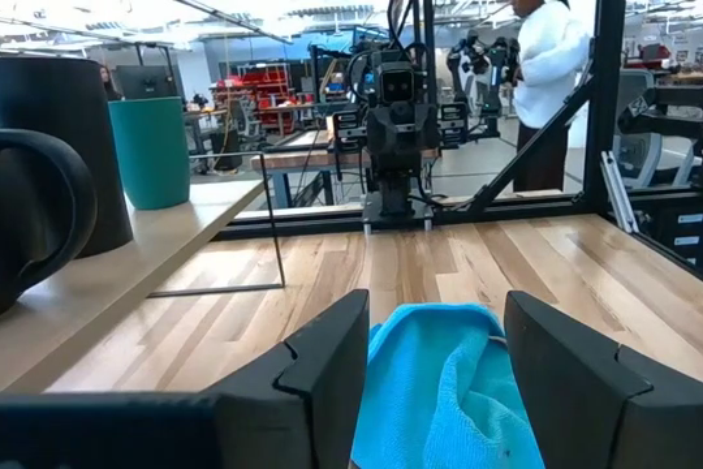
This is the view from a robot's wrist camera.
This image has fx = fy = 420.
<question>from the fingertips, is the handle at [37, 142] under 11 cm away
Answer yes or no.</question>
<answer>no</answer>
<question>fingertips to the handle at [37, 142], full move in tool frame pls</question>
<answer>left: 19.2 cm, up: 3.0 cm, forward: 11.1 cm</answer>
